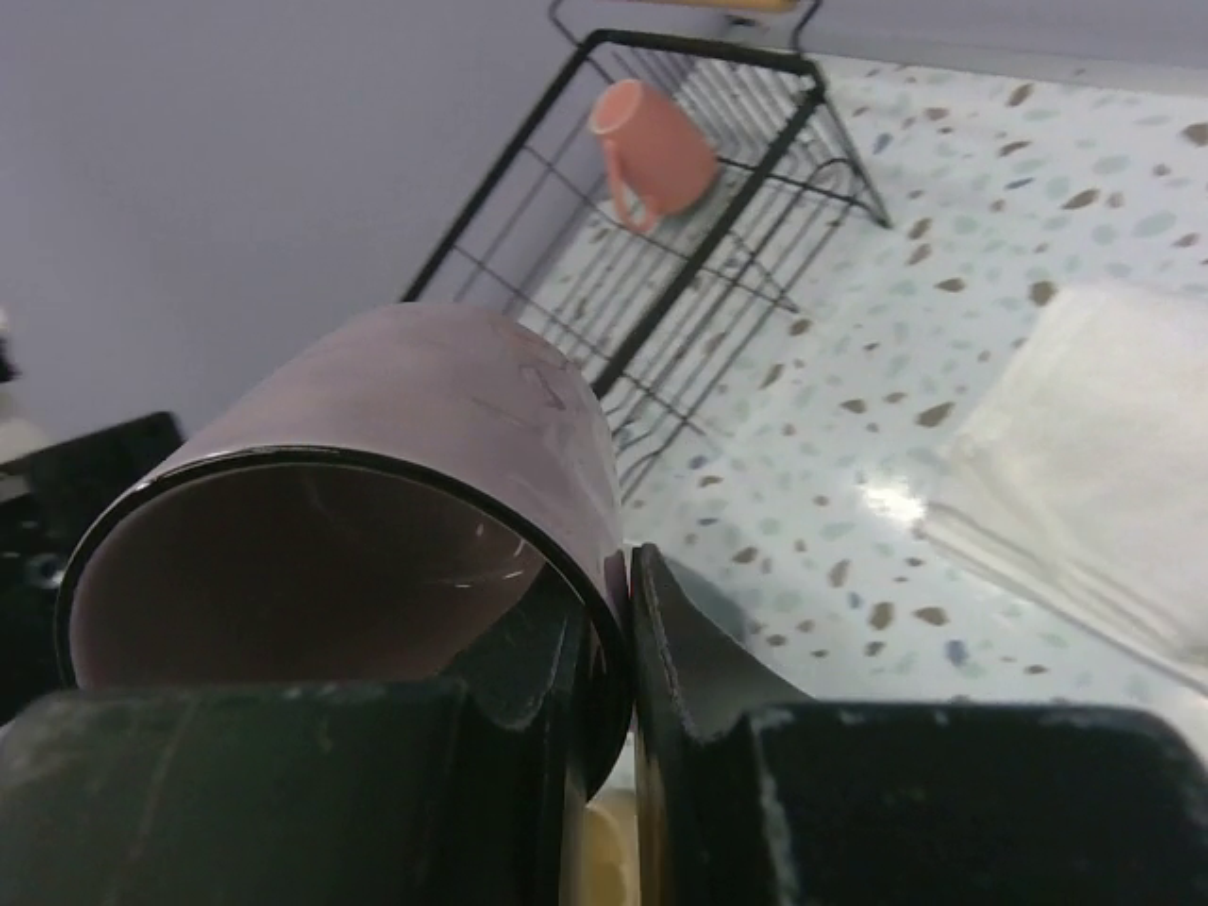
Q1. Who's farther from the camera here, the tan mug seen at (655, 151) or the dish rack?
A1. dish rack

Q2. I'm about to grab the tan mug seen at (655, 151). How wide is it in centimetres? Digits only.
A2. 9.1

